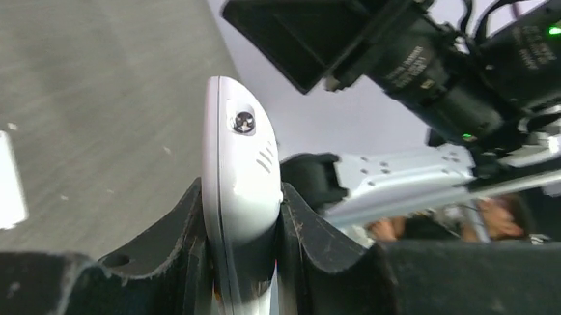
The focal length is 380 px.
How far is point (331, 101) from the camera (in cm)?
77.2
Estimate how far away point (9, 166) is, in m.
0.24
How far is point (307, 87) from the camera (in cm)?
25.2
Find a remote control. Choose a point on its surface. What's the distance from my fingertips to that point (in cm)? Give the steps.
Where the fingertips would meet: at (244, 185), depth ≈ 14.9 cm
Remote control: at (240, 186), depth ≈ 8.8 cm
Forward = object depth − fingertip depth = 8.8 − 14.9 = -6.1 cm
Right of the fingertips ≈ 0.1 cm
Down from the fingertips ≈ -0.7 cm
Distance = √(forward² + right² + down²) = √((-6.1)² + 0.1² + (-0.7)²) = 6.1 cm
